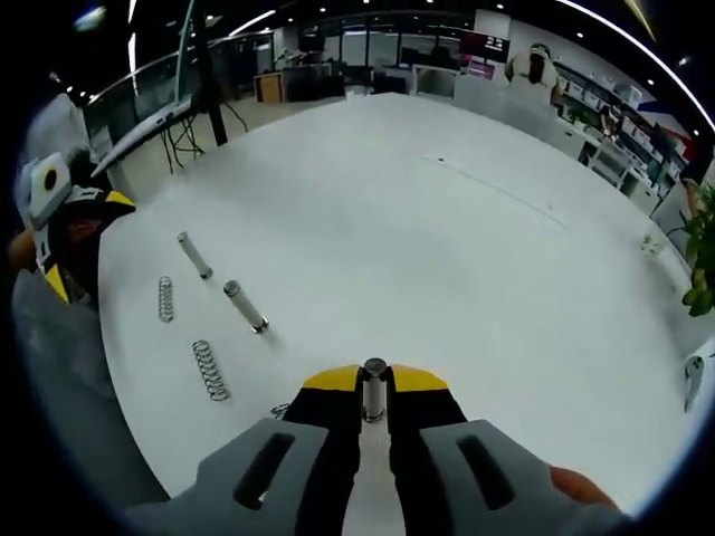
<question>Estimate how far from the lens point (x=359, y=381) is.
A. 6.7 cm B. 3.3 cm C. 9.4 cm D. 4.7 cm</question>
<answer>C.</answer>
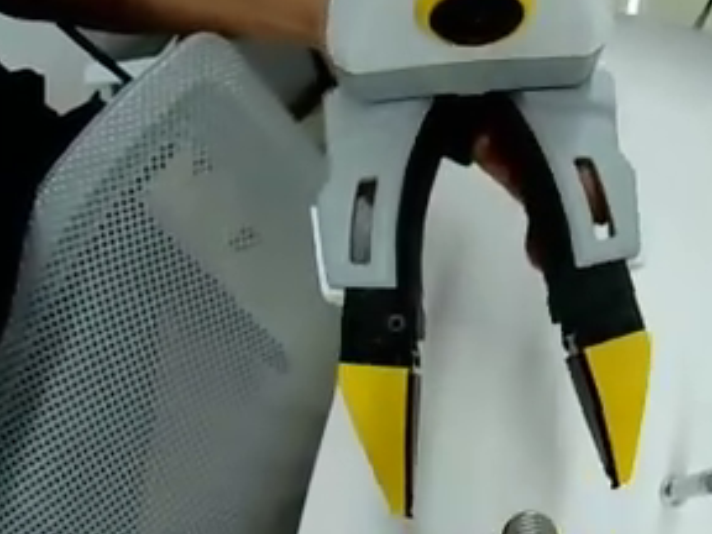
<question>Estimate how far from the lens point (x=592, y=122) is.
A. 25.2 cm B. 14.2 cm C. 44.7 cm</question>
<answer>B.</answer>
